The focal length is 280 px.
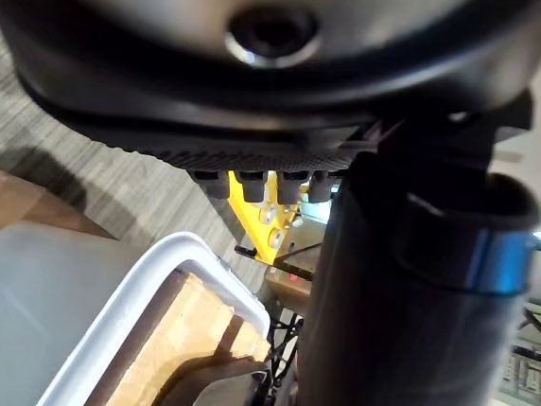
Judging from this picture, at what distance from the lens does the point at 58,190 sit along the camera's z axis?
2.197 ft

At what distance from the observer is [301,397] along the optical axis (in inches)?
2.71

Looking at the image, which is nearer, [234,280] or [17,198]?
[234,280]

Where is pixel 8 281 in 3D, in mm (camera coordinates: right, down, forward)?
(-325, 97, 345)

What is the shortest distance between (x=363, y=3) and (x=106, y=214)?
2.923ft

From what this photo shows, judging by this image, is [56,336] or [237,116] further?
[56,336]

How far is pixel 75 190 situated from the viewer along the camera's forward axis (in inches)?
27.68

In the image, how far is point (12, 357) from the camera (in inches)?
10.66

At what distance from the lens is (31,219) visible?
447mm

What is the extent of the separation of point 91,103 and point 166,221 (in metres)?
1.025

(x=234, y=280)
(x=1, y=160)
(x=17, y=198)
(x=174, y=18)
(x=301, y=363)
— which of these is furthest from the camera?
(x=1, y=160)

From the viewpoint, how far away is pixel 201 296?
0.322 m

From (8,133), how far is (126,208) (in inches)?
12.98

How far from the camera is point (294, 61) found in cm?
4.4

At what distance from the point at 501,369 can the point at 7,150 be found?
2.557 ft

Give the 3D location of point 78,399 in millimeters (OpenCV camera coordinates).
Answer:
(-160, 164, 227)

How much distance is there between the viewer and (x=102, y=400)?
0.241 metres

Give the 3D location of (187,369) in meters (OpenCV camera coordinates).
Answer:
(-0.101, 0.203, 0.335)

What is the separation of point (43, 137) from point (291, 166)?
29.20 inches

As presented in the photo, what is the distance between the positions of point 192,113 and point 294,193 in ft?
0.306

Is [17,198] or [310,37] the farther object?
[17,198]

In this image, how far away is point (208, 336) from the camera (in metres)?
0.359

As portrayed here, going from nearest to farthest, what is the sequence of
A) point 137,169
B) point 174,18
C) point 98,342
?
point 174,18, point 98,342, point 137,169
